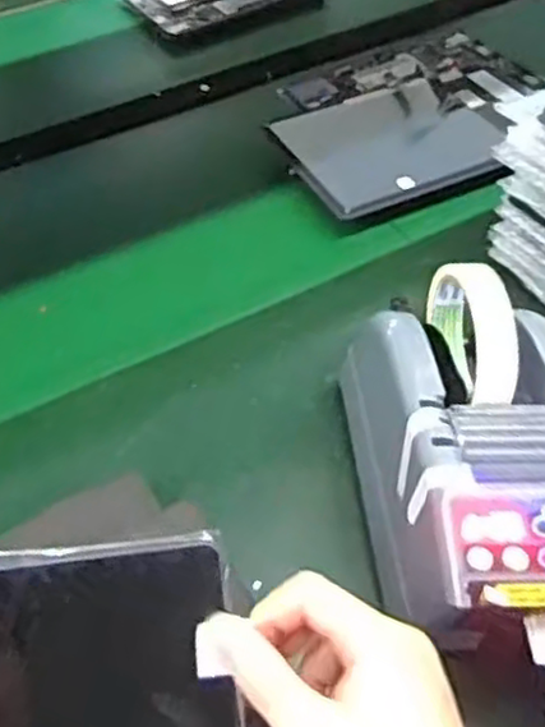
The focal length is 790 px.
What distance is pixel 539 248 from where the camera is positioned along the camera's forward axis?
0.669 meters

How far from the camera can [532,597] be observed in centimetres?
43.7

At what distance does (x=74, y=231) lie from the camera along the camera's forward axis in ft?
2.633

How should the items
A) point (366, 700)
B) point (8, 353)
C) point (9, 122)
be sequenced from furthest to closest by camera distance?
point (9, 122), point (8, 353), point (366, 700)

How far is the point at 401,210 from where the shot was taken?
0.735 m

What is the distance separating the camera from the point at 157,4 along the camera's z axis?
0.994 meters

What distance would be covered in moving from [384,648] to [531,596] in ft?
0.334

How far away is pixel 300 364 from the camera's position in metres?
0.644

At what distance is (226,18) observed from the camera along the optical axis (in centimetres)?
96.6

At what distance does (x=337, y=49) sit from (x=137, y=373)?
53.0 cm

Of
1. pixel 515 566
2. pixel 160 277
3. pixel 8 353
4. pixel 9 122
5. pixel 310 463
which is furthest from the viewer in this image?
pixel 9 122

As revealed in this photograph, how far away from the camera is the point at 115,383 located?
61.5 cm

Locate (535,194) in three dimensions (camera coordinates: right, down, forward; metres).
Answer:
(0.203, -0.135, 0.640)

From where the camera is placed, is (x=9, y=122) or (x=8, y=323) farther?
(x=9, y=122)

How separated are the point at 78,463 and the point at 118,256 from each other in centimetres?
22.4

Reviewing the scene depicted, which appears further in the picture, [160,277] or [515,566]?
[160,277]

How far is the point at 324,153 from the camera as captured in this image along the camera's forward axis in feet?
2.515

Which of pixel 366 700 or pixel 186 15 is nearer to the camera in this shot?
pixel 366 700

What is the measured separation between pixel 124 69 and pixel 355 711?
31.86 inches

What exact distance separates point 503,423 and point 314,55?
59.5cm

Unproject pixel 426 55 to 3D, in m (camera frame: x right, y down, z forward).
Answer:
(0.182, -0.360, 0.905)

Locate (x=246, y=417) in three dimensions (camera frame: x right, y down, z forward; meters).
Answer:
(-0.021, 0.035, 0.610)

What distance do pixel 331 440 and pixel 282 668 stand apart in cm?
25.9
